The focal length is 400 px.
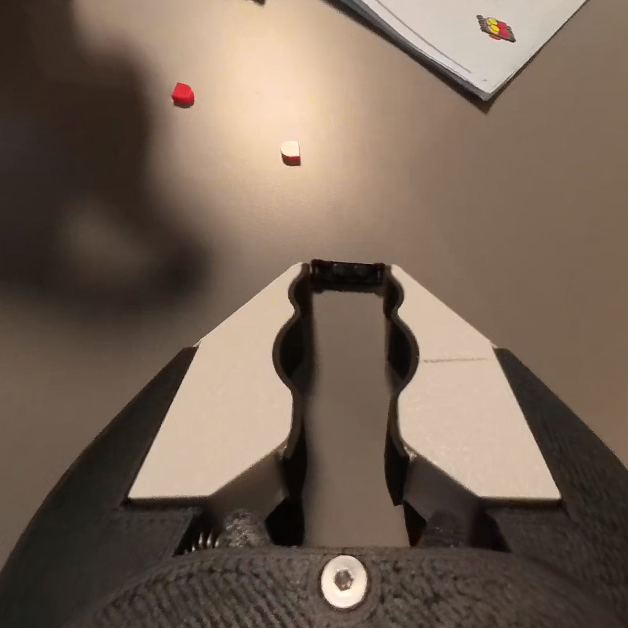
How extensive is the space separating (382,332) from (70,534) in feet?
0.36

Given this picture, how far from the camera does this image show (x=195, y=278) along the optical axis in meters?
0.16

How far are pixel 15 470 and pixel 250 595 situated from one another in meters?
0.12

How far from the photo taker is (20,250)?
6.29 inches

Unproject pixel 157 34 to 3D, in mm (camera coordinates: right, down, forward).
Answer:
(-71, -129, 189)

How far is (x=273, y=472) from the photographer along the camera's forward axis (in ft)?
0.23

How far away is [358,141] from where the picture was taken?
0.568 feet

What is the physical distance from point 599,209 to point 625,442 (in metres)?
0.10

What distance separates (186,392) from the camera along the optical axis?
0.283 feet

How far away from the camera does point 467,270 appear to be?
15.6 cm

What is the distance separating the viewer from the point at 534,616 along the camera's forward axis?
0.05 m

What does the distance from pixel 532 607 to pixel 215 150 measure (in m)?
0.18

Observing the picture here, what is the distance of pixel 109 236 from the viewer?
16.1 centimetres

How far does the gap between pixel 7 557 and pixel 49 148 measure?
148mm

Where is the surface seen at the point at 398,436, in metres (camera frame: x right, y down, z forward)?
(0.016, 0.023, 0.073)

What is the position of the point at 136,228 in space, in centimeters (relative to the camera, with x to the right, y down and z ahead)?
(-6.8, -3.4, 16.2)

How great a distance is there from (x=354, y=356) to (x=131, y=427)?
0.278 feet

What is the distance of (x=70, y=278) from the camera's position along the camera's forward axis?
0.514ft
